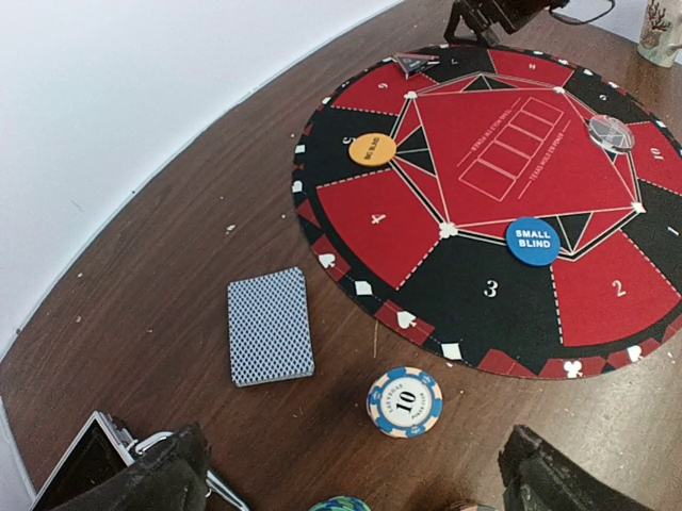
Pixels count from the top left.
What's the depth of pixel [167, 22] in this frame? Answer: 33.8cm
How do pixel [256, 14] and pixel [72, 434] compare, which is closer to the camera? Answer: pixel [72, 434]
Checking: how far is pixel [361, 129] from my camera right now? Answer: 38.1cm
